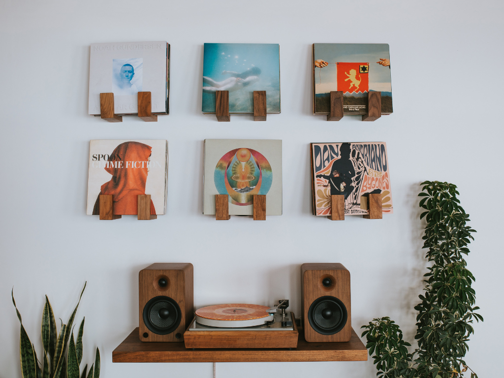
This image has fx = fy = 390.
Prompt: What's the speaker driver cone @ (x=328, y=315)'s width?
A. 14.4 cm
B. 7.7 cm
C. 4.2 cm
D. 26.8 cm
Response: A

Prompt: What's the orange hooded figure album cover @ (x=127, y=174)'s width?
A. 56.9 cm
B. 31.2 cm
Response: B

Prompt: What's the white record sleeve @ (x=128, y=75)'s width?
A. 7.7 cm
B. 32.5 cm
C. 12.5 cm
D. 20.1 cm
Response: B

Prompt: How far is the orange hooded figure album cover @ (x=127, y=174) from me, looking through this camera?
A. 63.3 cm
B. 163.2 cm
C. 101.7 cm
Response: B

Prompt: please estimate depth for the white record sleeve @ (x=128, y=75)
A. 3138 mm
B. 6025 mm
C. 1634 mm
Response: C

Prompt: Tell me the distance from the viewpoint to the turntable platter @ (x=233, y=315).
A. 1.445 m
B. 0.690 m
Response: A

